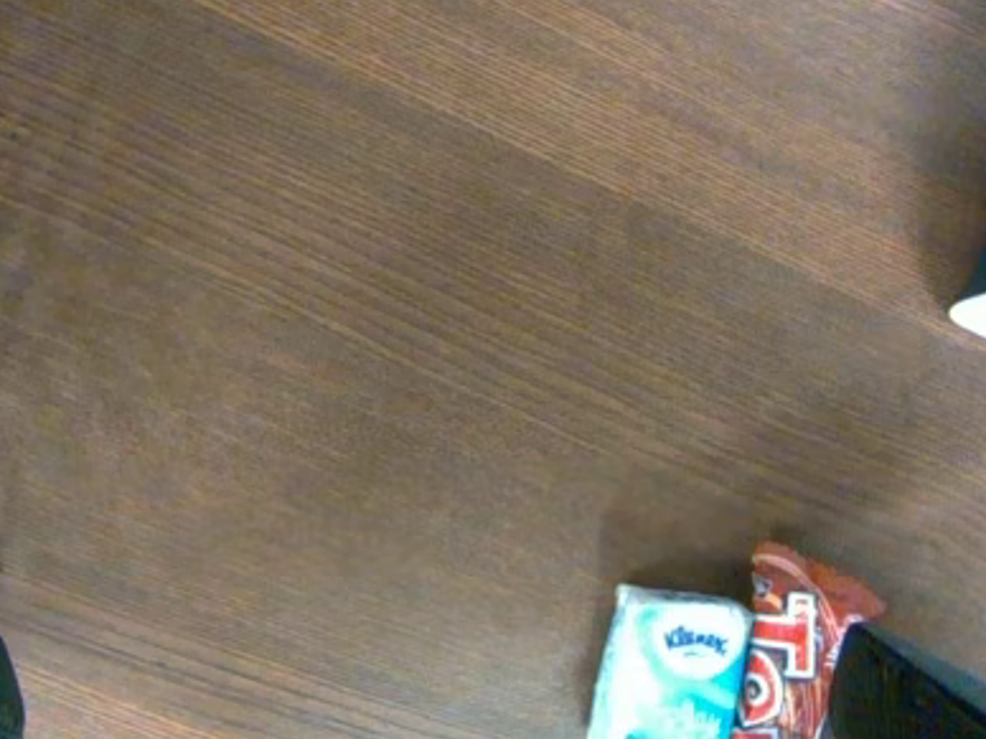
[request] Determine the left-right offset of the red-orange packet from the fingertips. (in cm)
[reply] 15.5 centimeters to the right
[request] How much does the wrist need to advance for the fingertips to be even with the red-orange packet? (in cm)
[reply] 19.2 centimeters
